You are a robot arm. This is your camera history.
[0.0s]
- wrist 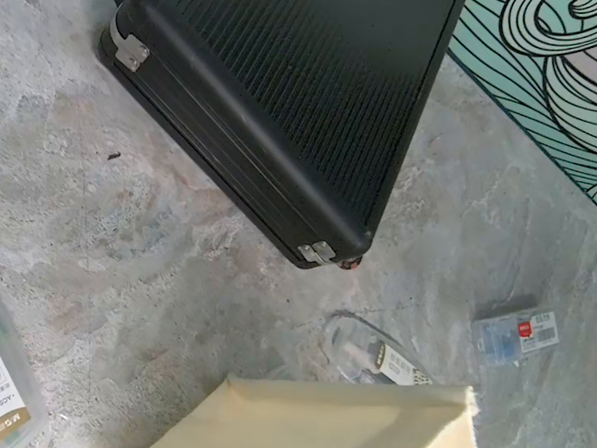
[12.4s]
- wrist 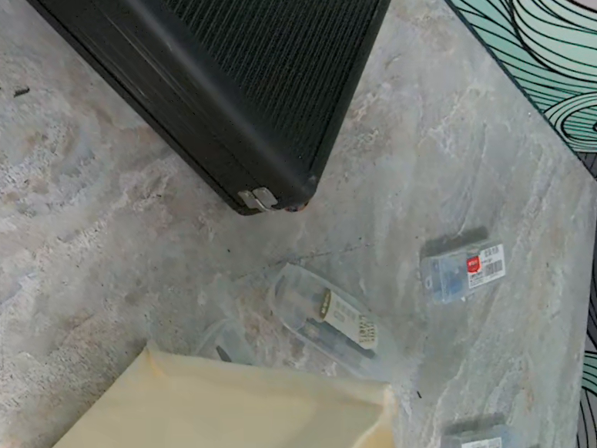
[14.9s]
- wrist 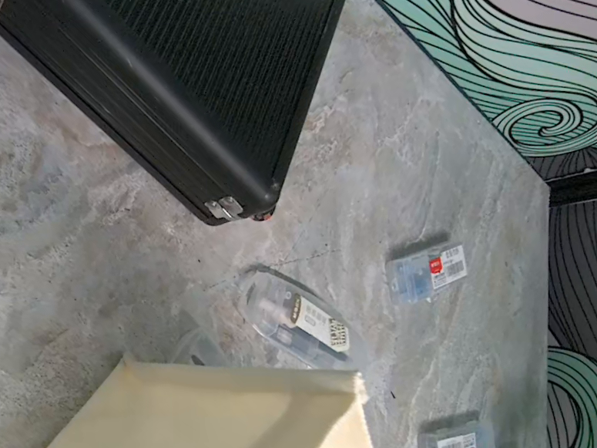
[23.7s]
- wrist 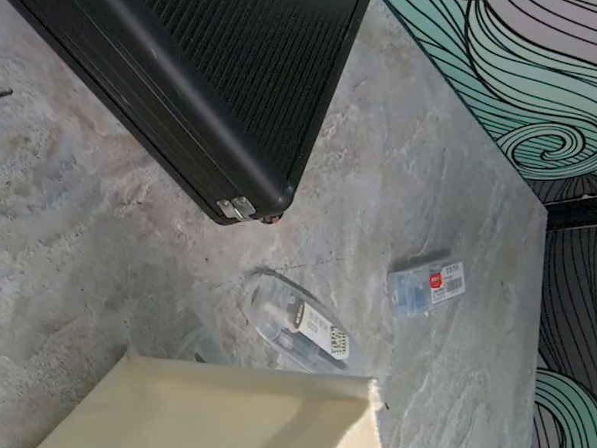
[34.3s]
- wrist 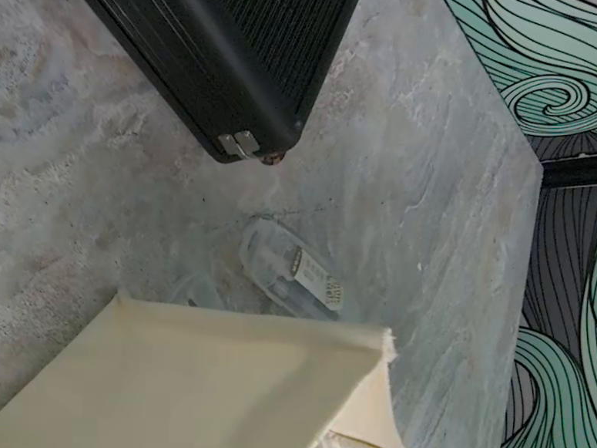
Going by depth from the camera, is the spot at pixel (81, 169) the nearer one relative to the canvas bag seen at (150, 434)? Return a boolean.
false
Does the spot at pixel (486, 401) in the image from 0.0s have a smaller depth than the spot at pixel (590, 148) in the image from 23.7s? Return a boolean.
true
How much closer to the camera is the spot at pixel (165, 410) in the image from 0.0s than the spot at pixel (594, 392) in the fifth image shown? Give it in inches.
21.8 inches
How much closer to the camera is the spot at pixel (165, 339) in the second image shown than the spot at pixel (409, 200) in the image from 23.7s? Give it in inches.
11.7 inches
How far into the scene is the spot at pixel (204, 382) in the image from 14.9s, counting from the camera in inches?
9.3 inches
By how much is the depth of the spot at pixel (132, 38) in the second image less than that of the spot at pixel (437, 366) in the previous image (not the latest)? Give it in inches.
14.2 inches
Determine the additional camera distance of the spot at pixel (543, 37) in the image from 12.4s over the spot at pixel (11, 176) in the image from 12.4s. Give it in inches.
18.7 inches
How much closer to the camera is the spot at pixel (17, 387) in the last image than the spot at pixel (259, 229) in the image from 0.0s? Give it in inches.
6.1 inches
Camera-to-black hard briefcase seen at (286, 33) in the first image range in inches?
14.0 inches
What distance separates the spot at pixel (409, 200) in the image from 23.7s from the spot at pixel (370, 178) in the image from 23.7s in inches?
3.0 inches
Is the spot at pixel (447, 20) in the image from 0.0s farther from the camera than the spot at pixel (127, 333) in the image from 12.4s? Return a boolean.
true
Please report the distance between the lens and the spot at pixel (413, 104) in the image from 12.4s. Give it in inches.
22.1 inches
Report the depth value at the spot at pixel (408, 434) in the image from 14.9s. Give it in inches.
21.1 inches
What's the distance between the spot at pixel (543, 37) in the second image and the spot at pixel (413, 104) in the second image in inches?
9.5 inches
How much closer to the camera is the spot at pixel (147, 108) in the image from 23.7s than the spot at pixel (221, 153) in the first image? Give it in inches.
1.9 inches
